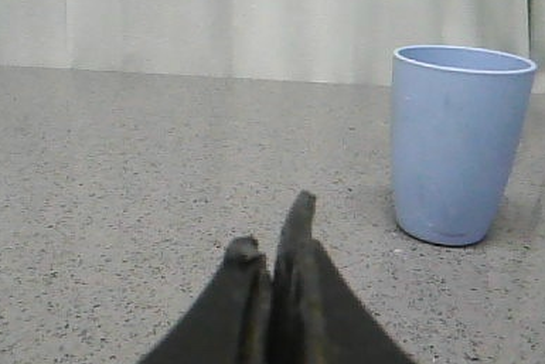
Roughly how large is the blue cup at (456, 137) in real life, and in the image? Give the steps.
Physical size ≈ 12.1 cm
Edges: (446, 243), (466, 48)
Size in pixels = sqrt((466 - 446)^2 + (243 - 48)^2) = 196 px
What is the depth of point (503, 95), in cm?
36.2
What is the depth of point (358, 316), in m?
0.09
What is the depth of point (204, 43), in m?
0.79
